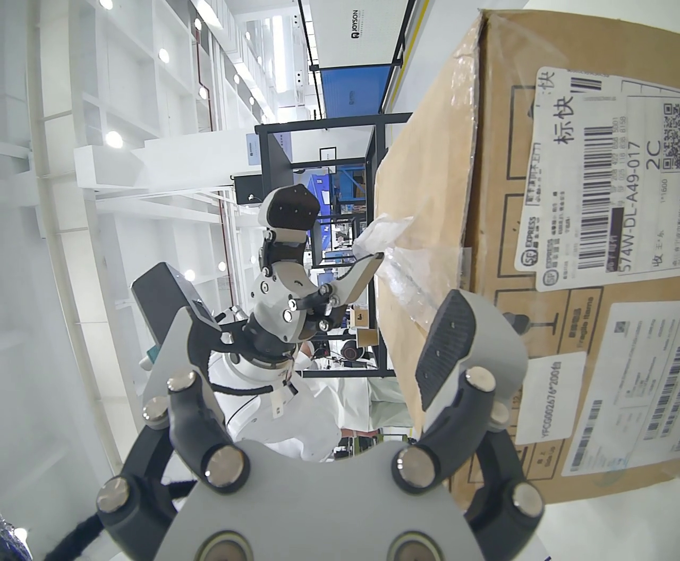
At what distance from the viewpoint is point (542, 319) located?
4.40 inches

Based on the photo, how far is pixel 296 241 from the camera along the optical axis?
0.788 ft

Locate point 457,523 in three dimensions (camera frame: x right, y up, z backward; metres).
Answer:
(0.024, -0.048, -0.047)

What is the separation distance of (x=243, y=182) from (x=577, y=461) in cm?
386.0

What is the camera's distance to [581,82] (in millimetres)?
85

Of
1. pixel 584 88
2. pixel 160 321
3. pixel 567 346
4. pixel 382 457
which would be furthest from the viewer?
pixel 160 321

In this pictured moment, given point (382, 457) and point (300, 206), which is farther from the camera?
point (300, 206)

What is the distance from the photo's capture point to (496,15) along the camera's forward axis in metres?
0.084

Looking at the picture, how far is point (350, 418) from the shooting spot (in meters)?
1.381

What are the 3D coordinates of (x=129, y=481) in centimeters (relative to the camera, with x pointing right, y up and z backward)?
(-5.0, -5.0, -5.8)

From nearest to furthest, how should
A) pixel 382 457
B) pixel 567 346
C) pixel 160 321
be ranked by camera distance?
pixel 382 457 < pixel 567 346 < pixel 160 321

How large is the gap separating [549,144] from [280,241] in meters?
0.192

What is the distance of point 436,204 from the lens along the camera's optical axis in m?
0.142

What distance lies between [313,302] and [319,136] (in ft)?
12.821

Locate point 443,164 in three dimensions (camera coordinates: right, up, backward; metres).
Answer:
(0.057, 0.058, -0.131)

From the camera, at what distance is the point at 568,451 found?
5.04 inches

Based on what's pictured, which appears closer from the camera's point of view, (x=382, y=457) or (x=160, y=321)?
(x=382, y=457)

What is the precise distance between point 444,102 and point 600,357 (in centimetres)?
14.6

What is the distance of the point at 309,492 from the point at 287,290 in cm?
18.0

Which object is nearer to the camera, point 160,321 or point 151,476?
point 151,476

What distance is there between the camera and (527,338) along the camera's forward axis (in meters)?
0.114

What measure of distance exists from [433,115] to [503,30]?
56mm

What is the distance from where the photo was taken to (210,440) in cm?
6.3
